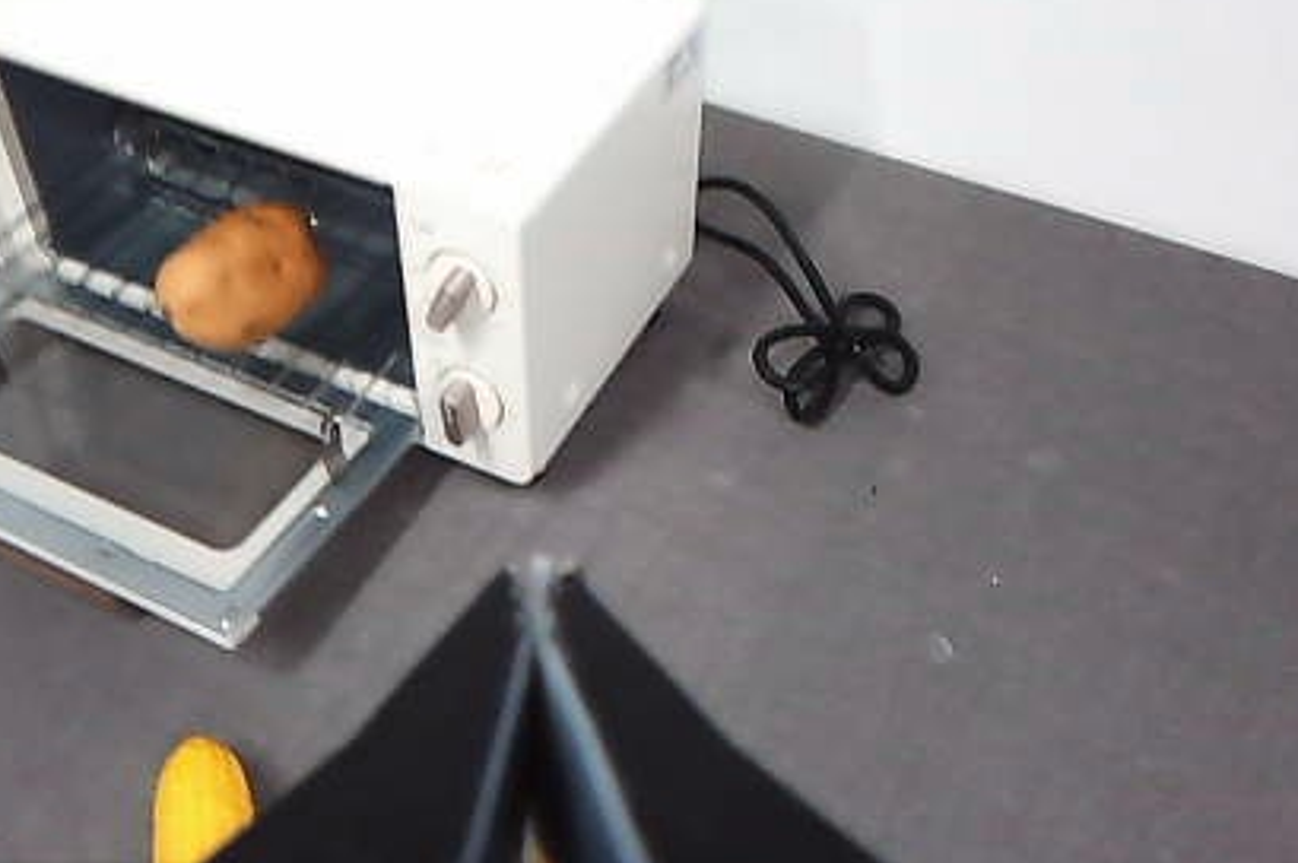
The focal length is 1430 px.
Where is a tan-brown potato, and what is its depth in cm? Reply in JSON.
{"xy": [239, 271], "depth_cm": 69.2}
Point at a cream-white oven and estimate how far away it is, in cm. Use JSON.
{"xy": [455, 84], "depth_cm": 67.6}
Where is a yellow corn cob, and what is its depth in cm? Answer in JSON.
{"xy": [204, 807], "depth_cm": 59.5}
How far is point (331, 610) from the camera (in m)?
0.71
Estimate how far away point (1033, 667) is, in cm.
67.9
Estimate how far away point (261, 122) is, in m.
0.65
